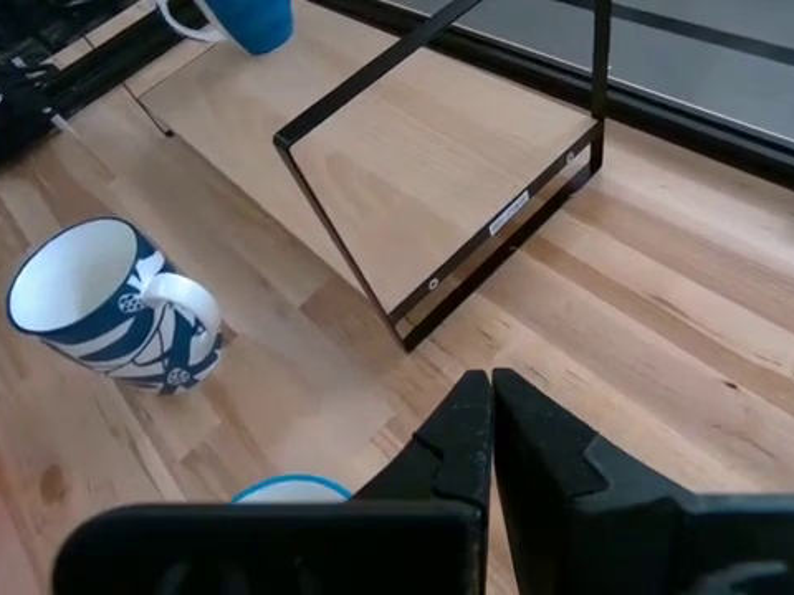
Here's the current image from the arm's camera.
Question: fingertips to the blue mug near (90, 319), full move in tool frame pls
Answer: 7.9 in left / 2.2 in down / 6.6 in forward

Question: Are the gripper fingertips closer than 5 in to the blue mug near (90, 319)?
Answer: Nope

